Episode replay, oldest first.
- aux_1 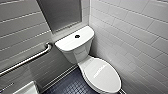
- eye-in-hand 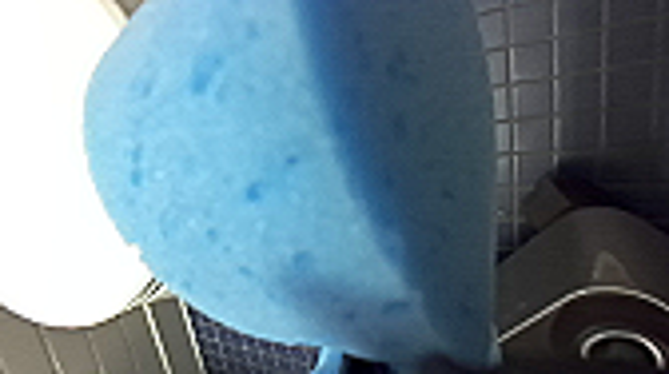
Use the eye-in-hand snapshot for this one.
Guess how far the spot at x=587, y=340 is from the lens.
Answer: 286 mm
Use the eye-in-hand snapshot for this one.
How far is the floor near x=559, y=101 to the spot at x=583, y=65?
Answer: 51 mm
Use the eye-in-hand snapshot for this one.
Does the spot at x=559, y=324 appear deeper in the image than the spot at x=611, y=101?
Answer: no
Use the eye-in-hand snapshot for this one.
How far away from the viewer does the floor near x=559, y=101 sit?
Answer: 483 mm
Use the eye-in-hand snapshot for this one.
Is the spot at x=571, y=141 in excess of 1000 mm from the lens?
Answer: no
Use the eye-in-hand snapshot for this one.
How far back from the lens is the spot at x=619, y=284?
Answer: 277 mm
